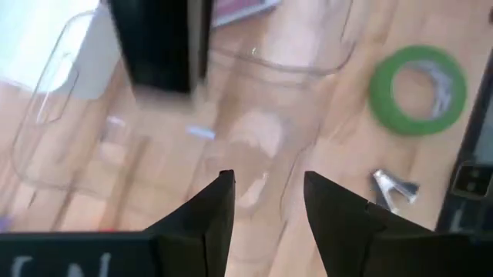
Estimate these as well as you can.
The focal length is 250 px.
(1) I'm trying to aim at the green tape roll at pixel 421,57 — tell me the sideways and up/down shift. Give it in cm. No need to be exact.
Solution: right by 22 centimetres; up by 5 centimetres
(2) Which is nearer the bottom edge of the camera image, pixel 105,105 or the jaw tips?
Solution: the jaw tips
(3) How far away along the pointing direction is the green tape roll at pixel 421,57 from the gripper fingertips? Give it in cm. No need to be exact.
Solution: 25 centimetres
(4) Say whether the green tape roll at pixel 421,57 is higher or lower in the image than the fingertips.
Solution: higher
